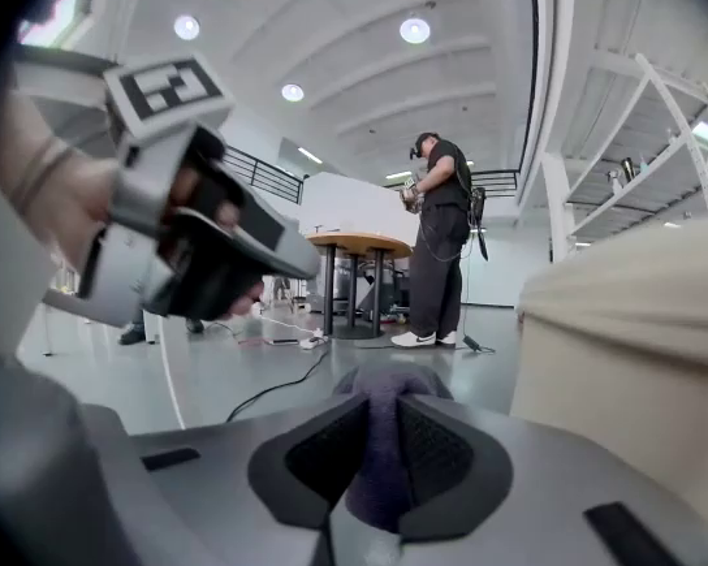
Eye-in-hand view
1. What is the depth value of point (x=326, y=121)?
1: 9.9 feet
2: 5.7 feet
3: 3.3 feet
4: 17.4 feet
4: 17.4 feet
2. Using depth, how far is point (x=273, y=344) from point (x=244, y=189)?
1: 2.8 feet
2: 4.3 feet
2: 4.3 feet
3. Which one is more distant from the lens: point (x=244, y=189) or point (x=238, y=155)?
1: point (x=238, y=155)
2: point (x=244, y=189)
1: point (x=238, y=155)
